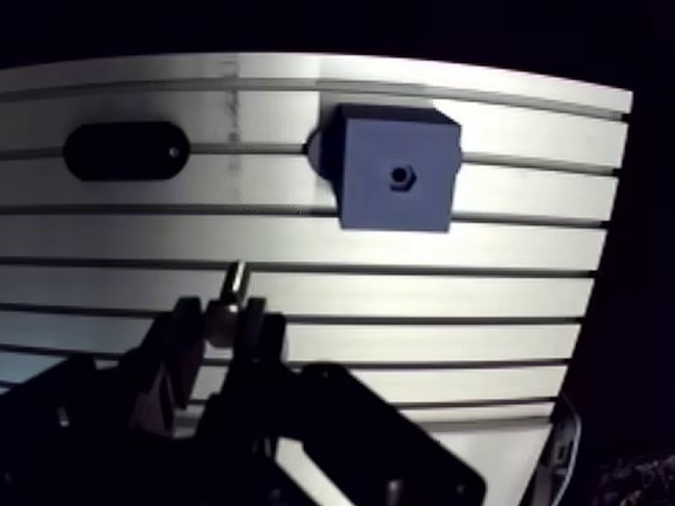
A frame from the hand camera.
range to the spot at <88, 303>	438 mm
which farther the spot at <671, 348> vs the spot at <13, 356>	The spot at <671, 348>
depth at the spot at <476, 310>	464 mm
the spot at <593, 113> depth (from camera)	399 mm
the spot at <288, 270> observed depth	440 mm
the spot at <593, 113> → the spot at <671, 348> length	1805 mm
